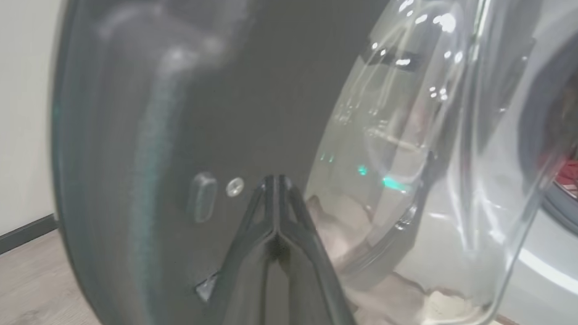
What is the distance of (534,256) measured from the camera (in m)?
0.47

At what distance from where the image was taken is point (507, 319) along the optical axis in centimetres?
49.2

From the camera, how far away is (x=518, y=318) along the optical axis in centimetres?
51.7

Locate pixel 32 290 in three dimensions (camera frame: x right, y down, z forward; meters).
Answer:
(-0.547, 0.272, 0.613)

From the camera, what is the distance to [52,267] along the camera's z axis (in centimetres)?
66.4

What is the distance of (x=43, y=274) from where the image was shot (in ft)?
2.12

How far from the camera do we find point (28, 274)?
641 mm

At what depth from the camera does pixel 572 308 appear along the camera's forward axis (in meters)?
0.46

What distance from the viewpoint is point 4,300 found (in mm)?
586

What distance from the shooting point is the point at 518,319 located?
517 mm
